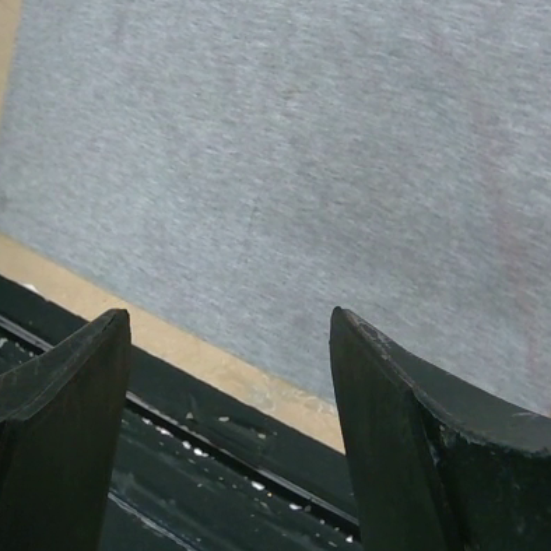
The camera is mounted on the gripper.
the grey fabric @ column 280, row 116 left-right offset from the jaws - Right 2.6 cm
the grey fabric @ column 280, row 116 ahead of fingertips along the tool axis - 16.1 cm
